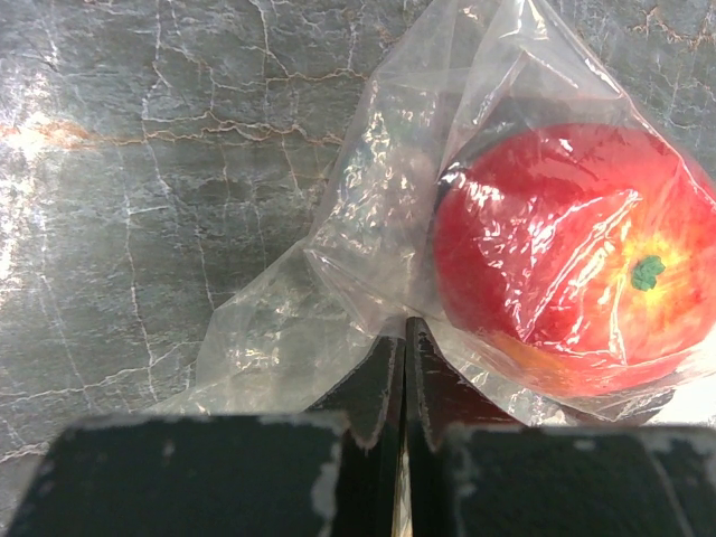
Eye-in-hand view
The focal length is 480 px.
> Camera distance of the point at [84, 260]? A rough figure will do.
131 millimeters.
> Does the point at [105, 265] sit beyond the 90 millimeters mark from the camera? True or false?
True.
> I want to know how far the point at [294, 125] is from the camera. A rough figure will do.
139 millimeters.
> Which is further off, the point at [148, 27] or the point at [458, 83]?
The point at [458, 83].
